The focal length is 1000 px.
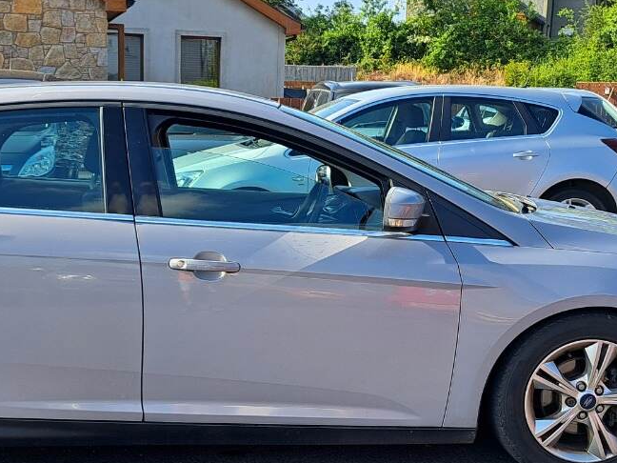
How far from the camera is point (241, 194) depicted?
13.5 feet

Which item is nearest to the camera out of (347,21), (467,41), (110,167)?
(110,167)

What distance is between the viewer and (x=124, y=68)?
21.6 meters

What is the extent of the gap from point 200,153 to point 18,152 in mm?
736

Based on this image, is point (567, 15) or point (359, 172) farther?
point (567, 15)

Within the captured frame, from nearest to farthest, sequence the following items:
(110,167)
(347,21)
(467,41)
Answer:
(110,167) → (467,41) → (347,21)

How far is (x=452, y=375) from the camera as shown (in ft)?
13.6

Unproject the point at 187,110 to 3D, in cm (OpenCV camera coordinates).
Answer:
(-50, -49, 412)

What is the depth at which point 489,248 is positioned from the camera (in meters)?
4.21

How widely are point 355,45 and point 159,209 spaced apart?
42.8 meters

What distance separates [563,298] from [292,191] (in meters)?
1.17

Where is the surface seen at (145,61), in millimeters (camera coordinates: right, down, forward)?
(-3625, -3751, 22332)

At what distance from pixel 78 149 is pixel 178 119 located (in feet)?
1.39

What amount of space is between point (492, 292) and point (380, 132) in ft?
18.1

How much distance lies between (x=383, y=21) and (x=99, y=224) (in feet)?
136

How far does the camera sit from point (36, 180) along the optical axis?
3976 mm

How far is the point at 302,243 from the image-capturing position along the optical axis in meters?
4.01

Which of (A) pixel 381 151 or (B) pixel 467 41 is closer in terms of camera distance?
(A) pixel 381 151

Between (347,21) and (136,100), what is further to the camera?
(347,21)

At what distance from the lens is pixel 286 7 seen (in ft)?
194

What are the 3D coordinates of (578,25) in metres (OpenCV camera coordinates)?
(12.71, -9.71, 50.28)

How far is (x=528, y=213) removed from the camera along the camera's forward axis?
4561mm

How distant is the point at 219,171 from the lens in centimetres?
417
